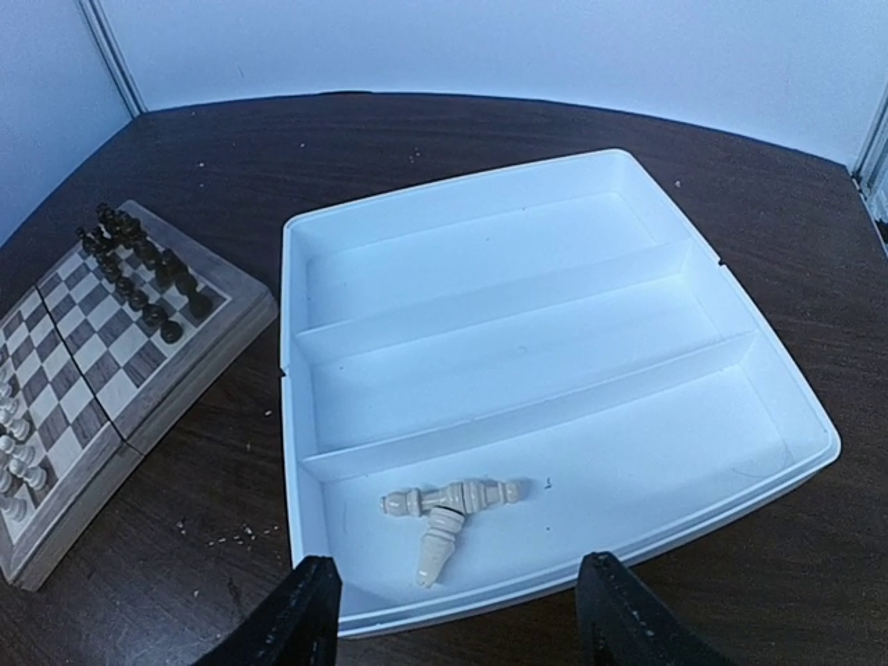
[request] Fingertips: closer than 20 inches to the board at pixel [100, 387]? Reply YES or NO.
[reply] YES
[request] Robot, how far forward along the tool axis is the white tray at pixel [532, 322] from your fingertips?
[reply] approximately 8.1 inches
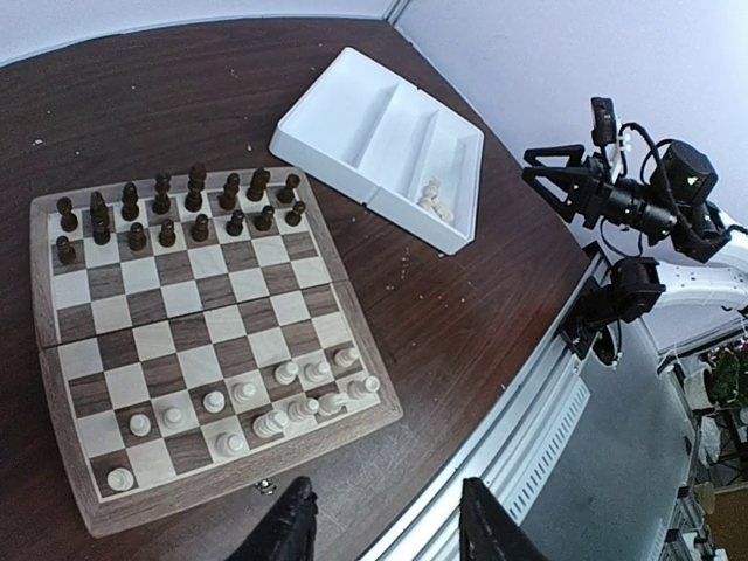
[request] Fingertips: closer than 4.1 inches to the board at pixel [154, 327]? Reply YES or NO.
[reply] NO
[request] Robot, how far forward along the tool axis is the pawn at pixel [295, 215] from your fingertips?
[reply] approximately 12.1 inches
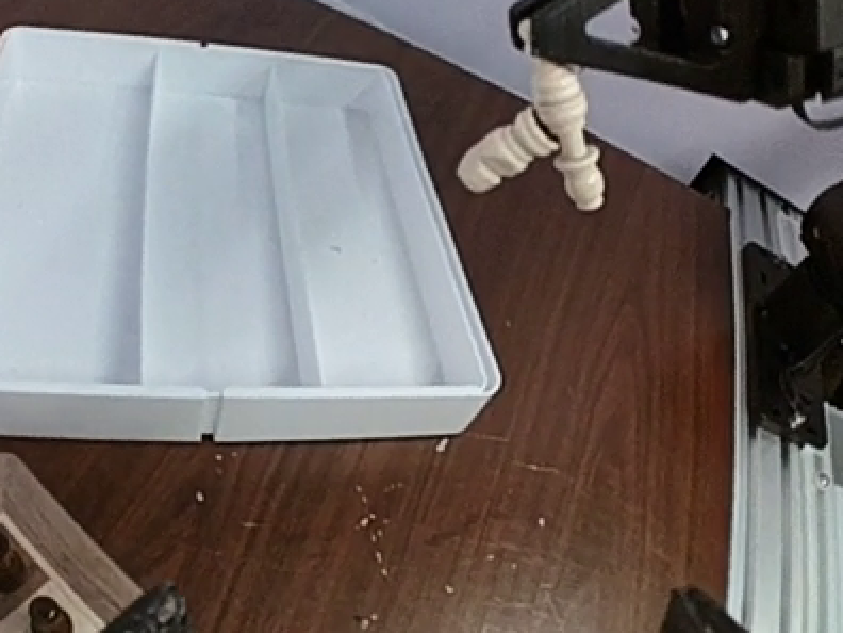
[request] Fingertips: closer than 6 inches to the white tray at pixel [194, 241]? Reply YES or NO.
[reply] NO
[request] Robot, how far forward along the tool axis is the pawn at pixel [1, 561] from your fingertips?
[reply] approximately 3.0 inches
